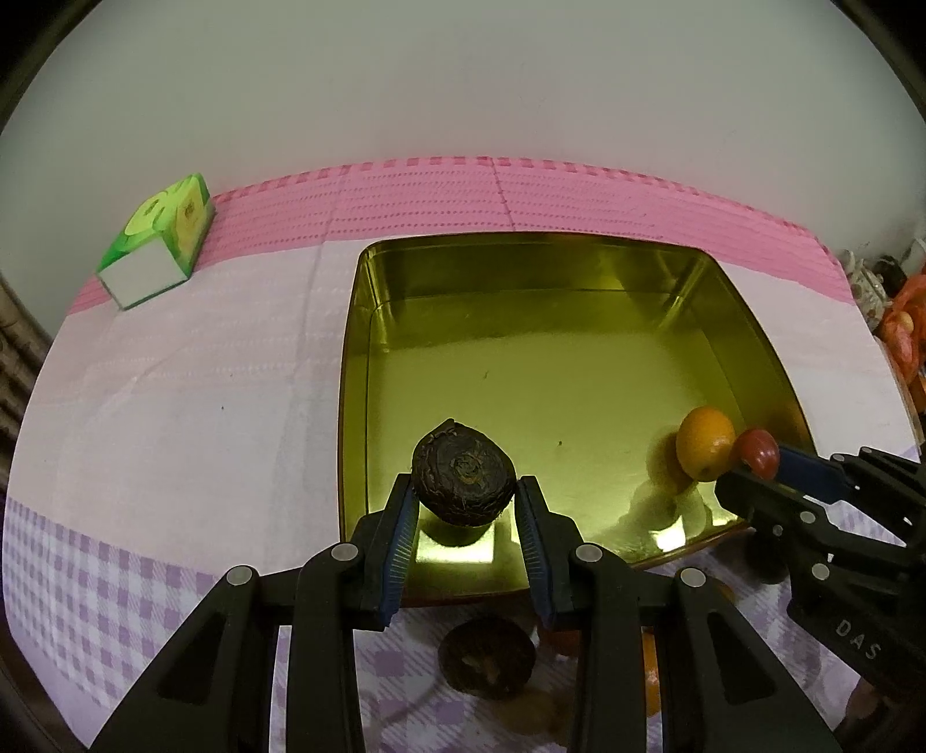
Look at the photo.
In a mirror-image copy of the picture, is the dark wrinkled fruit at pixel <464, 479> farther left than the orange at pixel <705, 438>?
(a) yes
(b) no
b
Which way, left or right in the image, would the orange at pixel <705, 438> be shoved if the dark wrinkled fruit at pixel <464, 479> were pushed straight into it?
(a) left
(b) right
b
